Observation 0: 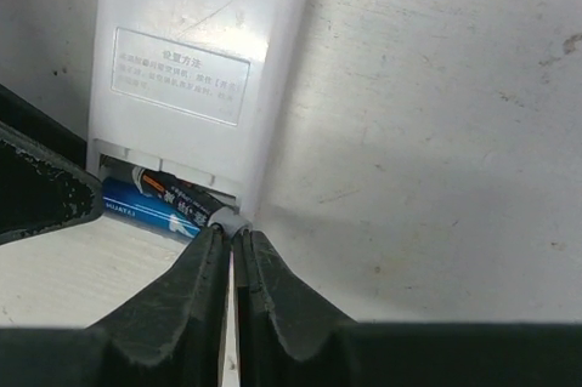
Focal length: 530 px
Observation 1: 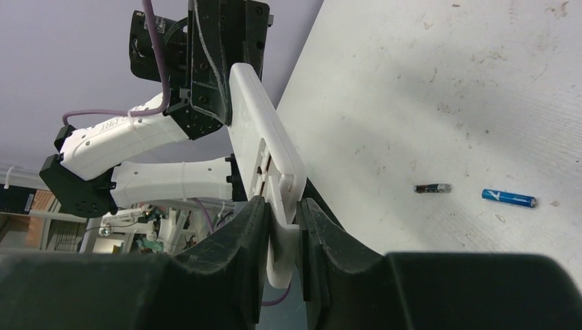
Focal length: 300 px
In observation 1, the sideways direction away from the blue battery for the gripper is left.
